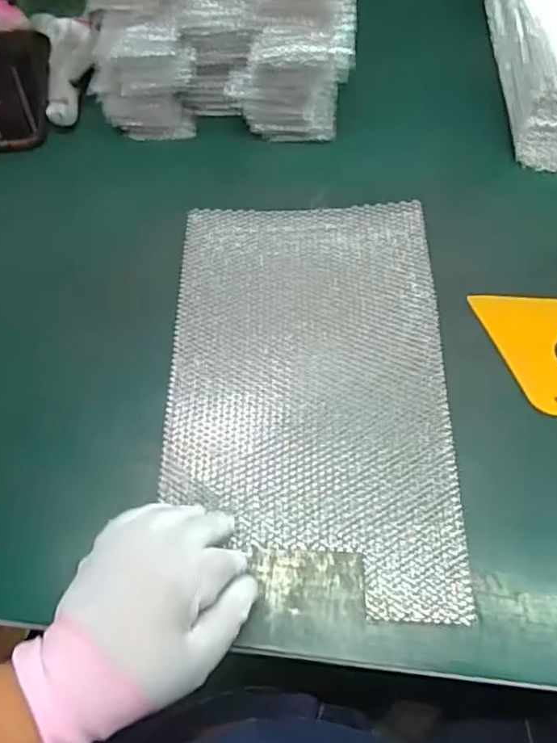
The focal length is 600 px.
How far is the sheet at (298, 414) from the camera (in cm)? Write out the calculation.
Endpoints: (378, 203), (375, 620)
True size ≈ 31.3 cm
Apparent size = √((378 - 375)² + (620 - 203)²) = 417 px
Depth = focal length × true size / apparent size = 600 × 31.3 / 417 = 45.0 cm
